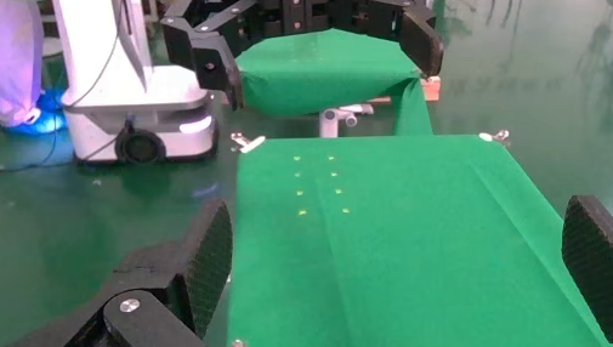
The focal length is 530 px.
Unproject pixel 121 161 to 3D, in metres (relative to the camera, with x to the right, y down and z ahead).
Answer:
(-0.682, -0.042, 2.067)

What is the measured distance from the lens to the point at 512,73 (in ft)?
9.16

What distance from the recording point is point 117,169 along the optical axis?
2.02 meters

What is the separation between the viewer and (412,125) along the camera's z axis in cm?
144.5

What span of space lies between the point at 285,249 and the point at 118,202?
1194mm

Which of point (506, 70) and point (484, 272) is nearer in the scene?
point (484, 272)

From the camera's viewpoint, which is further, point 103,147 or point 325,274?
point 103,147

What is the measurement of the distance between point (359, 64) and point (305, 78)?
15.7cm

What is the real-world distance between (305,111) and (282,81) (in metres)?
0.10

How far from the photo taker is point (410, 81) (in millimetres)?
1460

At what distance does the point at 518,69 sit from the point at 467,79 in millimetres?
341

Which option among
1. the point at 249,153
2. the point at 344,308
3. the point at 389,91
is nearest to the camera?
the point at 344,308

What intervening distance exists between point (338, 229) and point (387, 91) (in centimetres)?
70.5

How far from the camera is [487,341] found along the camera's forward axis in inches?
25.72

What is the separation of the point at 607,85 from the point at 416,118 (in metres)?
1.74

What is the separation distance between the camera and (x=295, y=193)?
949 millimetres

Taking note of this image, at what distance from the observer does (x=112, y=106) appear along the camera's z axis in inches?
74.78

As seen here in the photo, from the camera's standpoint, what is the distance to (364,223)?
0.87 metres

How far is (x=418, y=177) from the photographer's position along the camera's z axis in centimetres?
99.3

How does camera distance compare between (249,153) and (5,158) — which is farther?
(5,158)

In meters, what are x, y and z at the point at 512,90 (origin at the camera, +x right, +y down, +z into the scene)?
(1.059, -0.428, 2.622)

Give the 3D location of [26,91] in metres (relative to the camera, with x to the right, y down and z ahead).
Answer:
(-1.078, -0.317, 2.179)

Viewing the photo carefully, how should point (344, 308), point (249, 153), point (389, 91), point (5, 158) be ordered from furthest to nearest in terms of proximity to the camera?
point (5, 158) > point (389, 91) > point (249, 153) > point (344, 308)
